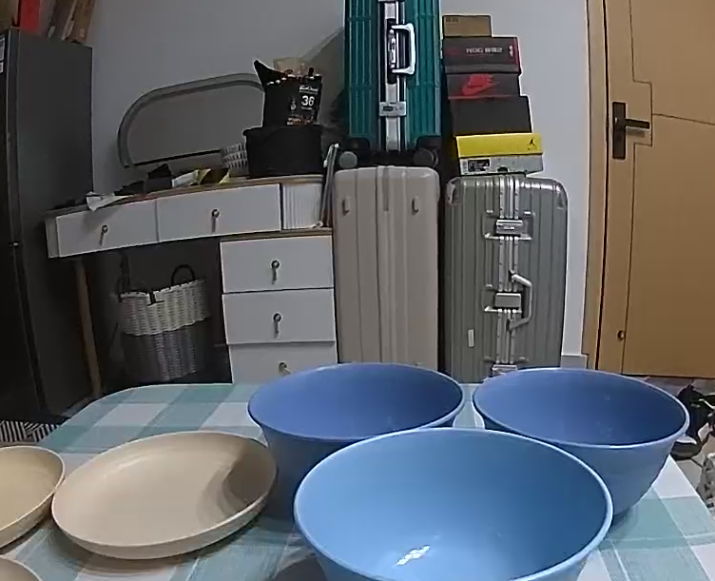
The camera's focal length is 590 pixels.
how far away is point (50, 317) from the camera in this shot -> about 190 centimeters
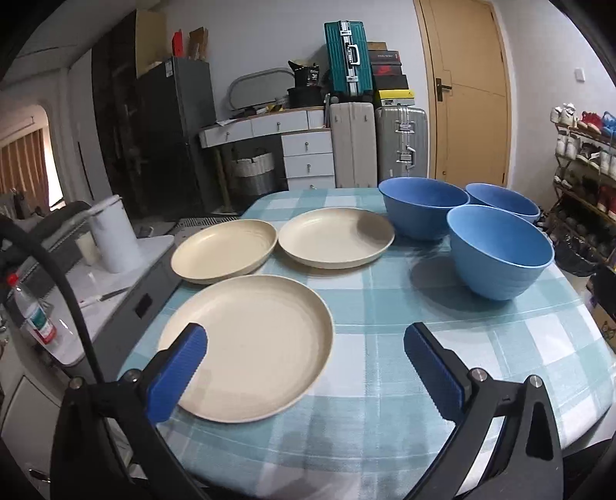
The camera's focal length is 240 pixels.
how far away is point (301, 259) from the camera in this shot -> about 34 centimeters
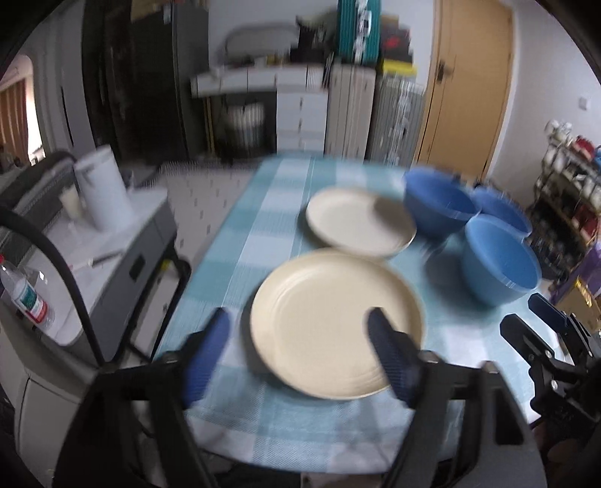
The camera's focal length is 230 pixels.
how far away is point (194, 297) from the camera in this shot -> about 28 centimeters
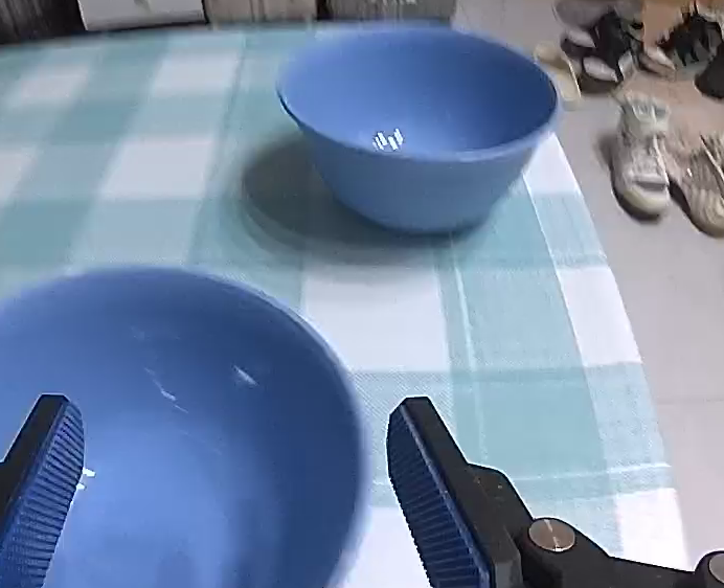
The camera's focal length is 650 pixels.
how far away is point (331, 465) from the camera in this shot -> about 20 centimeters
